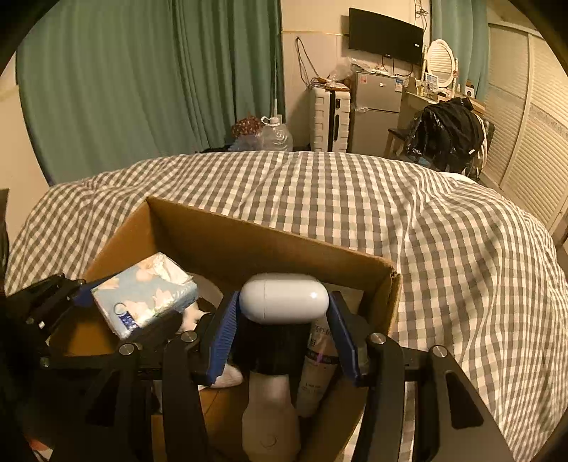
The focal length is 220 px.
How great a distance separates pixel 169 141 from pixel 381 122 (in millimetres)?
1693

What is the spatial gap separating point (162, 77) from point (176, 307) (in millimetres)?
1877

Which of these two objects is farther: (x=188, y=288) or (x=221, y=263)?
(x=221, y=263)

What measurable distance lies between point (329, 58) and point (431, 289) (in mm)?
2012

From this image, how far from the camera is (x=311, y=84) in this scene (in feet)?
4.94

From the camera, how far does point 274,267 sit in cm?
15.8

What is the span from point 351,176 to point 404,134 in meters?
1.19

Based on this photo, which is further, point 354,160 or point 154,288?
point 354,160

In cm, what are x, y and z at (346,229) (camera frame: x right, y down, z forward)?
(7.0, -1.0, 23.8)

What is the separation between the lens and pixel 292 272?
0.499 feet

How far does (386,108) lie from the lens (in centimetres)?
136.4

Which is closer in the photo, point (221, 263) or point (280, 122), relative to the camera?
point (221, 263)

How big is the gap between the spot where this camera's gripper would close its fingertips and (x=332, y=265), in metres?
0.04

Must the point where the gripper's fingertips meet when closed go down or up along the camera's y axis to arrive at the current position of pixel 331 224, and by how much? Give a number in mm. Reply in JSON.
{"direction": "up", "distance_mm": 52}

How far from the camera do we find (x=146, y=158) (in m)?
1.14

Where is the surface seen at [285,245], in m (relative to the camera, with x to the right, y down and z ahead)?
(0.001, 0.004, 0.137)

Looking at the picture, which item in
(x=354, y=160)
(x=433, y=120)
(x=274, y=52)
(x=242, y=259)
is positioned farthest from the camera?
(x=274, y=52)

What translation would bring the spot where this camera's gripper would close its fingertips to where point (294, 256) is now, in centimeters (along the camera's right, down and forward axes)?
(0.6, -2.5, 1.1)

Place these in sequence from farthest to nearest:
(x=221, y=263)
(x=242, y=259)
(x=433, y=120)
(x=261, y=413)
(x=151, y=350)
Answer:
(x=433, y=120) → (x=221, y=263) → (x=242, y=259) → (x=261, y=413) → (x=151, y=350)

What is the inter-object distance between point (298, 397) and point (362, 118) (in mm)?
1774

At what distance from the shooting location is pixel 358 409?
2.89 inches

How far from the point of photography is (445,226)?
0.20m

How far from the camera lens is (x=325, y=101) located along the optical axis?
133.4 cm

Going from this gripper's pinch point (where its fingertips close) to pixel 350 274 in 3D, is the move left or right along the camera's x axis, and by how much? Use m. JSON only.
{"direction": "right", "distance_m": 0.040}

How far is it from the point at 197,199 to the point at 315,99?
1.45 m

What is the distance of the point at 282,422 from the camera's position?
0.12m

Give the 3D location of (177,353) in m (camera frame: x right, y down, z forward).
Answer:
(-0.037, 0.040, 0.063)
